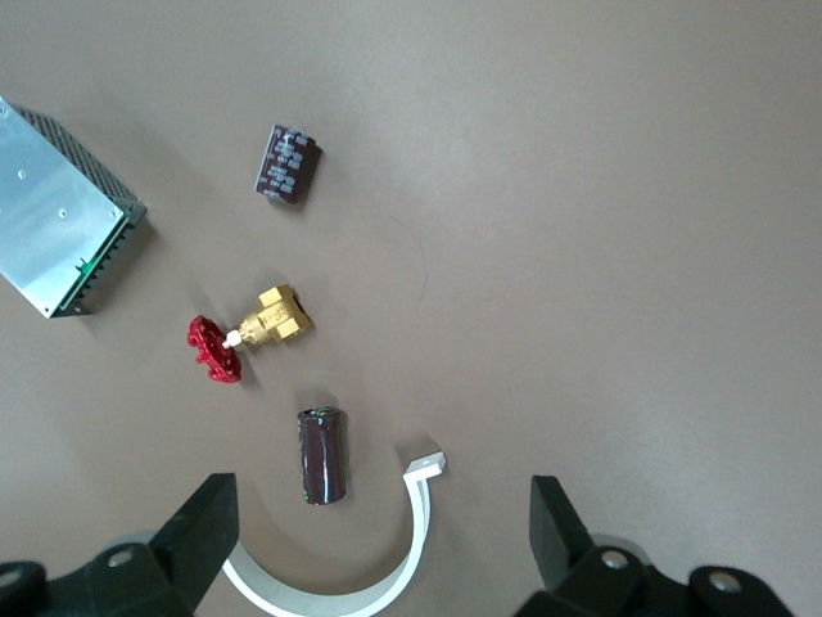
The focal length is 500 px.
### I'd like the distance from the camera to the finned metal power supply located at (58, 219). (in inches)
approx. 13.5 inches

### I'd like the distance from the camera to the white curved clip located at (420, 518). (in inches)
approx. 13.0 inches

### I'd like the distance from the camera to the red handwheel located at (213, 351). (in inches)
approx. 13.0 inches

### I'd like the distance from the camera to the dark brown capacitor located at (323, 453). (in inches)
approx. 13.3 inches

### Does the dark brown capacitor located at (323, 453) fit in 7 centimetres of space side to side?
yep

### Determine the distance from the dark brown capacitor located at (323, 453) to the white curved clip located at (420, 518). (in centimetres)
approx. 7.9 centimetres

